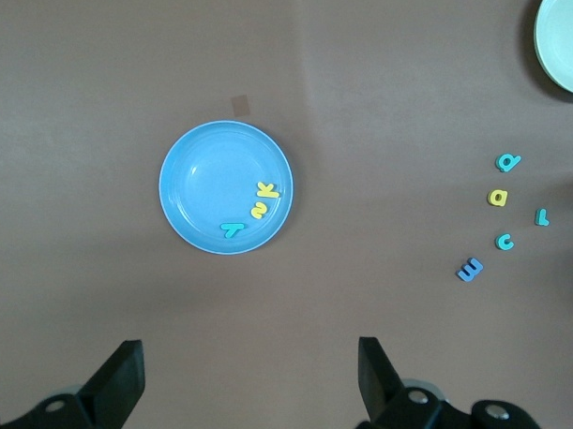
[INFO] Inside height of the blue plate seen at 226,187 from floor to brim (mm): 18 millimeters
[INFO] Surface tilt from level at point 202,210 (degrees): 2 deg
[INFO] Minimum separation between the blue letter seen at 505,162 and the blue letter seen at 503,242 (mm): 100 millimeters
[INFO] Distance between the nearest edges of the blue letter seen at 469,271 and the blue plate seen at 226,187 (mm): 286 millimeters
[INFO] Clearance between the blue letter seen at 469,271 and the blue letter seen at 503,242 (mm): 37 millimeters
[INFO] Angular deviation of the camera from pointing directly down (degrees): 8 deg
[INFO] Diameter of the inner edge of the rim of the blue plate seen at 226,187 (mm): 187 millimeters
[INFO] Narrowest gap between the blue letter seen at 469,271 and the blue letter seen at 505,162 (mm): 140 millimeters
